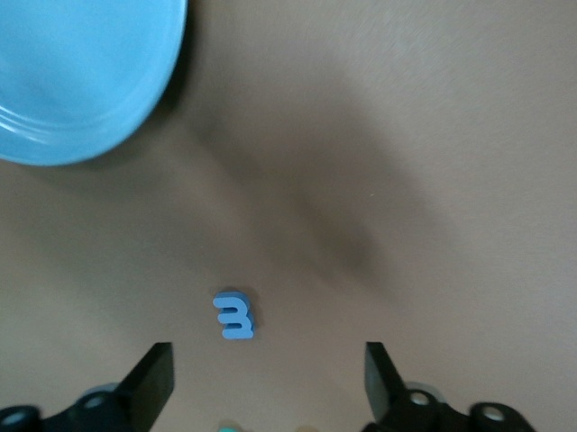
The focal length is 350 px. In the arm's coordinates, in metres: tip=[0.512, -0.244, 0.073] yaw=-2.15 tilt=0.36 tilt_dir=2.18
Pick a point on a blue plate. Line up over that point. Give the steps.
Blue plate: pixel (87, 67)
Going straight down, the gripper lands at: (291, 265)
Offset right in the image ≈ -0.115 m
Offset up in the image ≈ 0.124 m
Image right, in the arm's axes = (cos(yaw), sin(yaw)) = (cos(-2.15), sin(-2.15)) = (-0.547, -0.837)
Image up, in the arm's axes = (-sin(yaw), cos(yaw)) = (0.837, -0.547)
Move = offset right * image right + offset up * image up = -0.115 * (-0.547, -0.837) + 0.124 * (0.837, -0.547) = (0.167, 0.028) m
Goal = tip + move = (0.512, -0.244) + (0.167, 0.028) = (0.679, -0.216) m
Distance to move = sqrt(0.167^2 + 0.028^2) = 0.169 m
Lined up already (within 0.02 m)? 0.169 >= 0.02, so no
